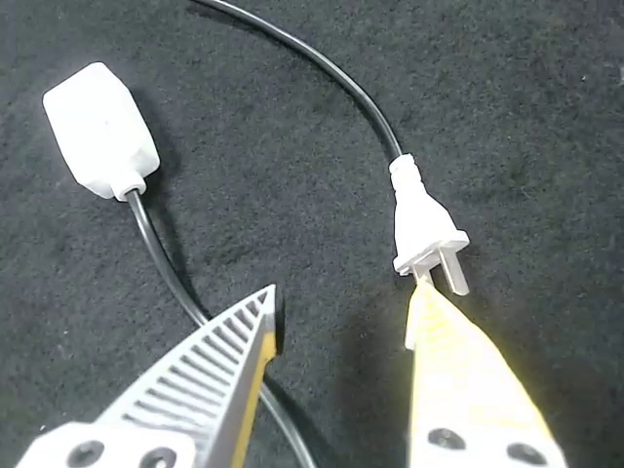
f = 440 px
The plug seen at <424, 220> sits 5.5 in from the camera.
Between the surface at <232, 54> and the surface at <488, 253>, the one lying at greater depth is the surface at <232, 54>.
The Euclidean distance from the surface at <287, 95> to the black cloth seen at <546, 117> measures 3.8 in.
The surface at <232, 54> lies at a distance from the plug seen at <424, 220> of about 4.4 in.
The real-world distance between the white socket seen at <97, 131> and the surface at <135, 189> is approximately 1.0 in.
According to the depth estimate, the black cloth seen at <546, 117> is 6.2 in from the camera.
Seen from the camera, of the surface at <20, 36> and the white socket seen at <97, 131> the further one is the surface at <20, 36>.
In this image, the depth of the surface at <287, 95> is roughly 7.1 in.
